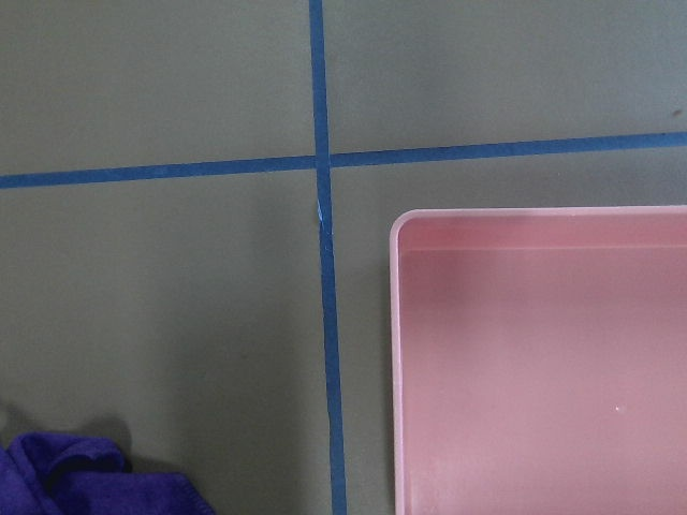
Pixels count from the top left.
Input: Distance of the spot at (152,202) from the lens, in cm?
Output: about 36.9cm
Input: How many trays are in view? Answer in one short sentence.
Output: There is one tray in view.
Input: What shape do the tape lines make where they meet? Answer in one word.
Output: Cross
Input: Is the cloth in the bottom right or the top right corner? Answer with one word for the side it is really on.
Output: Left
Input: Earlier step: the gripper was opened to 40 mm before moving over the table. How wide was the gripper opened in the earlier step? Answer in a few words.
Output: It was opened to 40 mm.
